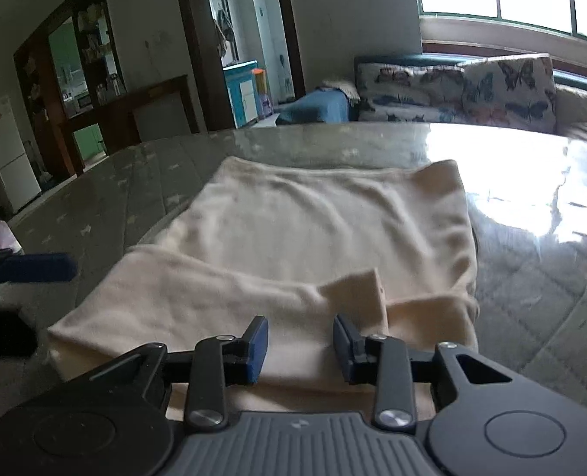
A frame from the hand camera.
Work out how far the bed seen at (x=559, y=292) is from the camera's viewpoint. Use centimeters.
16.0 centimeters or so.

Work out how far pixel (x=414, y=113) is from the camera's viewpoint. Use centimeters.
142.1 centimeters or so.

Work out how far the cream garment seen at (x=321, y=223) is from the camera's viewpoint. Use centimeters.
27.4 centimeters or so.

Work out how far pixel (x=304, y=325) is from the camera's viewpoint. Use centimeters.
17.1 centimeters or so.

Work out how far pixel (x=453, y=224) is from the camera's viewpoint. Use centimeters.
23.6 centimeters or so.

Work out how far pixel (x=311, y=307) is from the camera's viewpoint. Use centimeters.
17.8 centimeters or so.

